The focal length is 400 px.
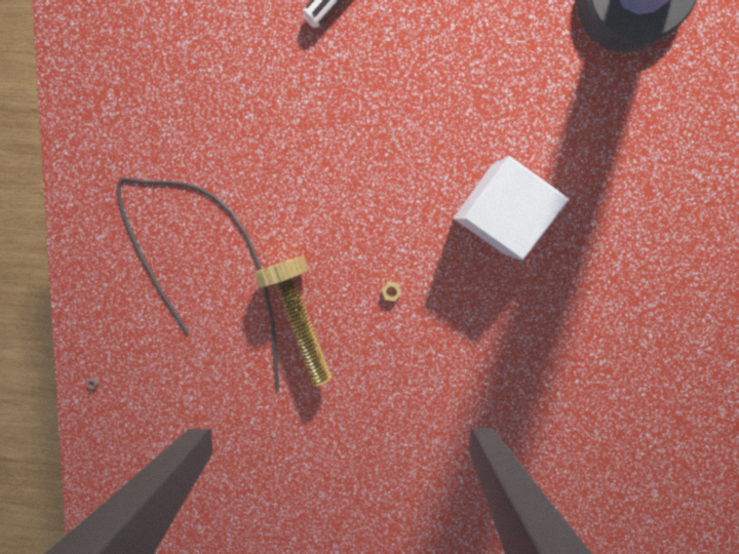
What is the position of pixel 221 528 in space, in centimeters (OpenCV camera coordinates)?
(-16.2, 27.5, 44.0)

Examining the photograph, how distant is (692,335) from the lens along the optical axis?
38.0 centimetres

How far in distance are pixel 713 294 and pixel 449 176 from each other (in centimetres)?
26.9

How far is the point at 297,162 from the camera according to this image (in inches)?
14.88

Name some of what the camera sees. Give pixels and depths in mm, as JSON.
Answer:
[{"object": "bolt", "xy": [297, 314], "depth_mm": 368}, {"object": "block", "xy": [510, 208], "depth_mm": 316}, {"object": "nut", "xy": [391, 297], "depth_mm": 386}]

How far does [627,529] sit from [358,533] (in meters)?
0.277

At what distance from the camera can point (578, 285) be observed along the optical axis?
379mm

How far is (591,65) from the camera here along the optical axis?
0.351 m

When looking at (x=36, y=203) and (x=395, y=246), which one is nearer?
(x=395, y=246)

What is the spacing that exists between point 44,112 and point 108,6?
4.57 inches

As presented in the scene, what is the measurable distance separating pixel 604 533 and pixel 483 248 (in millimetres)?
322

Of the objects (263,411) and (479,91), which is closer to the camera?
(479,91)

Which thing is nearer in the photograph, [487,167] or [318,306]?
[487,167]

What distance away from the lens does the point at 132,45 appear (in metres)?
0.371

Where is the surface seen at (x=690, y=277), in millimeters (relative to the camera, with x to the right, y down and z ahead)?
(296, 0, 372)

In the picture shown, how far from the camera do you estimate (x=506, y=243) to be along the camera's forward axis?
0.320m

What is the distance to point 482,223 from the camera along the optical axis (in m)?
0.319

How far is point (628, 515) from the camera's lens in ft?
1.345
